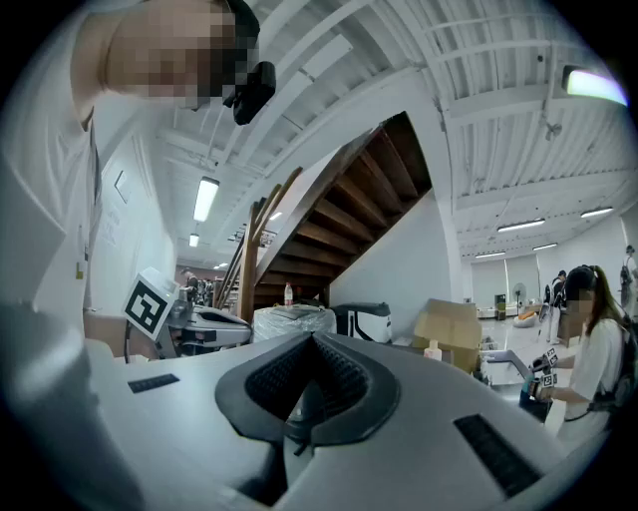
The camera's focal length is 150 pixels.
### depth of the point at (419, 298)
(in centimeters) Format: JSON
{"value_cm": 153.8}

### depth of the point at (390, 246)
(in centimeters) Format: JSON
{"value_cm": 185.9}

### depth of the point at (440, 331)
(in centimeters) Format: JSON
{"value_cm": 91.6}

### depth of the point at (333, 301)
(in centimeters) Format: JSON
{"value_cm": 236.3}

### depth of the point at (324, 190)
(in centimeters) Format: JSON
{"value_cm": 108.1}

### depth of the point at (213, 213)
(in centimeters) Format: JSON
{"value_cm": 236.8}

